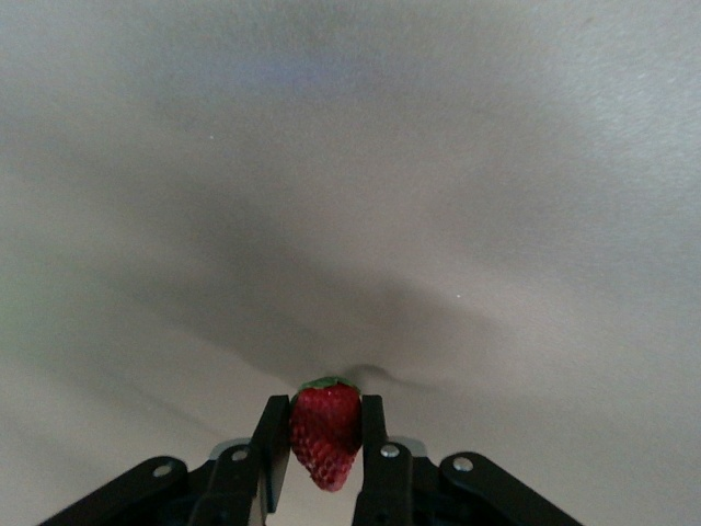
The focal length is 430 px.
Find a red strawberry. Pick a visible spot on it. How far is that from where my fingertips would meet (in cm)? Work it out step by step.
Where the fingertips would meet: pixel (325, 419), depth ≈ 16.4 cm
Red strawberry: pixel (324, 419), depth ≈ 14.3 cm
Forward = object depth - fingertip depth = 14.3 - 16.4 = -2.1 cm
Right of the fingertips ≈ 0.1 cm
Down from the fingertips ≈ -0.8 cm
Straight-line distance = √(forward² + right² + down²) = √((-2.1)² + 0.1² + (-0.8)²) = 2.2 cm
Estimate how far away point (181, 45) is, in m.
0.142
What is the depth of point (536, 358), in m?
0.152
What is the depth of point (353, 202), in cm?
14.9
